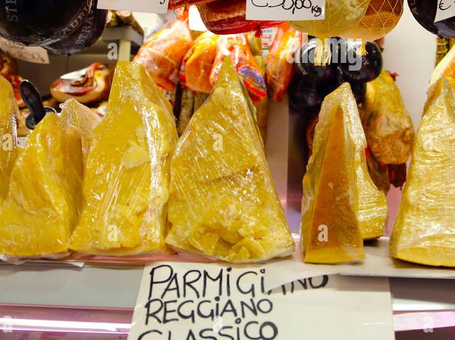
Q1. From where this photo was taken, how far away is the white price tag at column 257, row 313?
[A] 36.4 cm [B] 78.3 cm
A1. [B]

